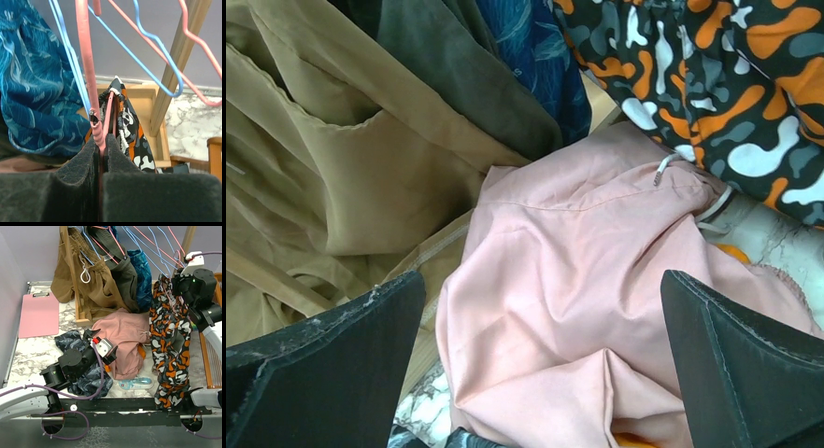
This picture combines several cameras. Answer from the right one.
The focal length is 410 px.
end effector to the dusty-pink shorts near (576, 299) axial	2.9 inches.
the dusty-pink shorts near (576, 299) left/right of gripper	Right.
